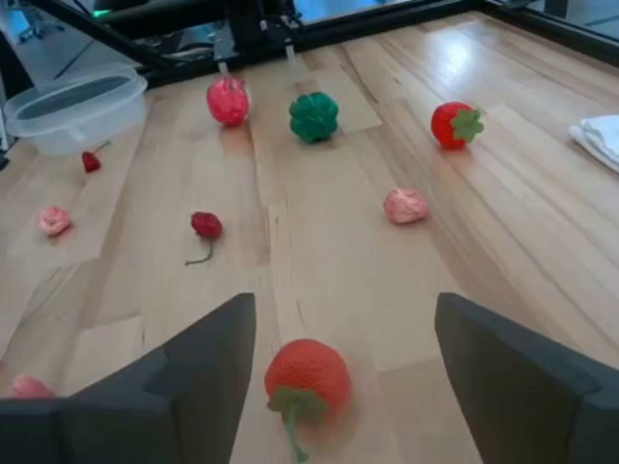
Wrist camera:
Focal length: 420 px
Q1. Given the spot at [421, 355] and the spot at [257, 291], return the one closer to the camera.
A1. The spot at [421, 355]

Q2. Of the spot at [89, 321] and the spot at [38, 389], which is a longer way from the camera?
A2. The spot at [89, 321]

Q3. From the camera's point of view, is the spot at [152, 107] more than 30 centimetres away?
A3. Yes

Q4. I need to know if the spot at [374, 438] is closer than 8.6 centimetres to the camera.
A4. No

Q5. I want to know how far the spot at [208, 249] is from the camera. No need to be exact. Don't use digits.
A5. Thirty-two centimetres

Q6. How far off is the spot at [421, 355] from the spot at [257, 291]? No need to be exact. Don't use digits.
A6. Eleven centimetres

